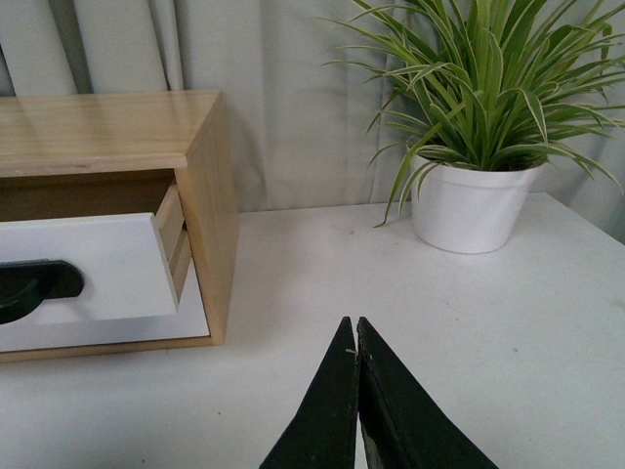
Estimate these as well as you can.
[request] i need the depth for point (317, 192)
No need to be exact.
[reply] ~66 cm
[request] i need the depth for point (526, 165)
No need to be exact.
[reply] ~50 cm
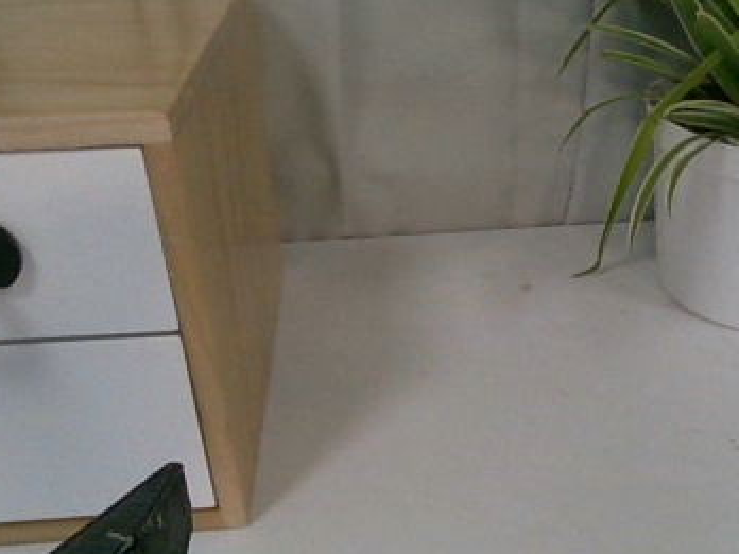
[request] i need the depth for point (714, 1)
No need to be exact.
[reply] ~48 cm
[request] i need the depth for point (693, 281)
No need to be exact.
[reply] ~54 cm
